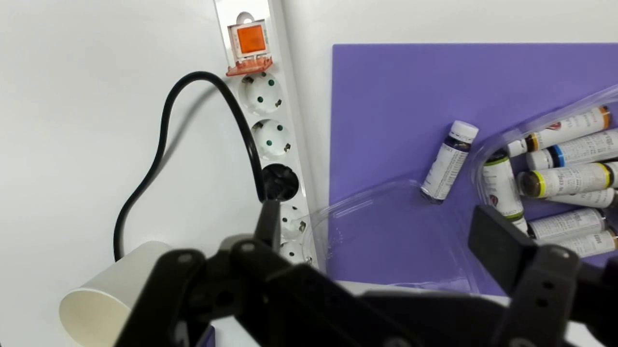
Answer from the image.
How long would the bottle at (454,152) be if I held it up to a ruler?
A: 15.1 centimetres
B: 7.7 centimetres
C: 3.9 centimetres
B
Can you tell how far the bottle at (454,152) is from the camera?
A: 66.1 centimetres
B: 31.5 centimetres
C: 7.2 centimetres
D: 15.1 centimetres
B
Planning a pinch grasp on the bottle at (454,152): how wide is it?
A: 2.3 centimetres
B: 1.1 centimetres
A
